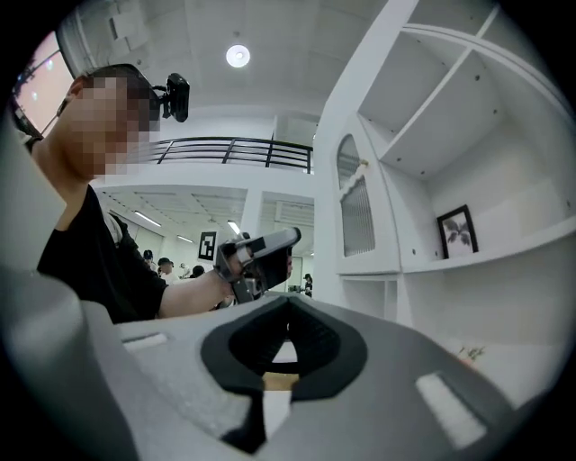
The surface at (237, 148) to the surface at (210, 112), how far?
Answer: approximately 1936 mm
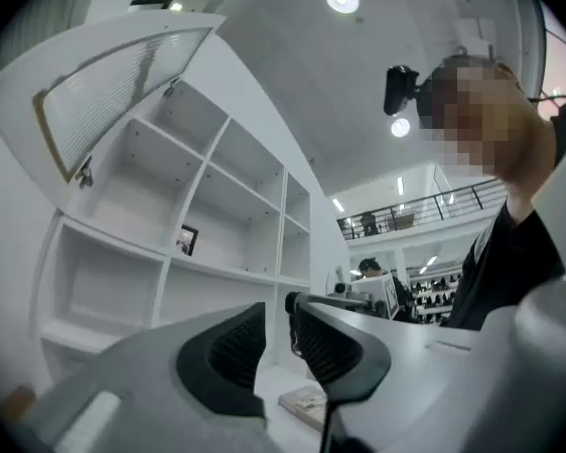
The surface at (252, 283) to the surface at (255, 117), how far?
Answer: approximately 1379 mm
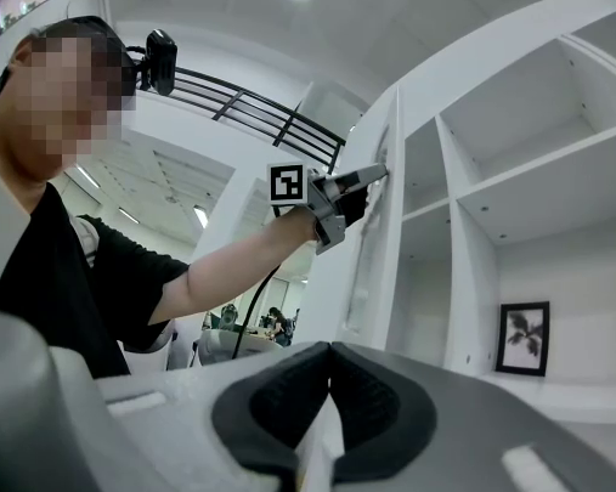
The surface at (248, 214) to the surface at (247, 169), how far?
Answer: approximately 1145 mm
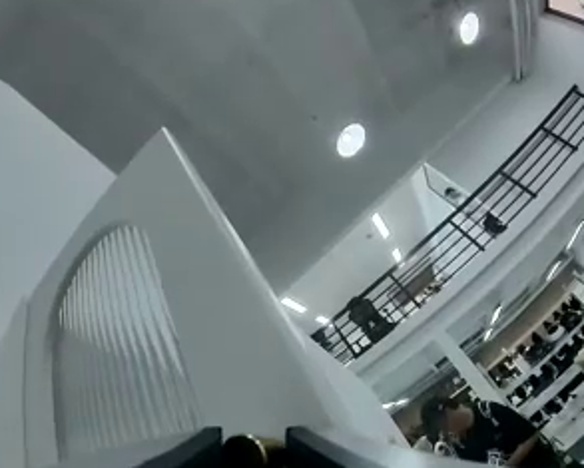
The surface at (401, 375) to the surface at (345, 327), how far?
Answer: approximately 1331 mm
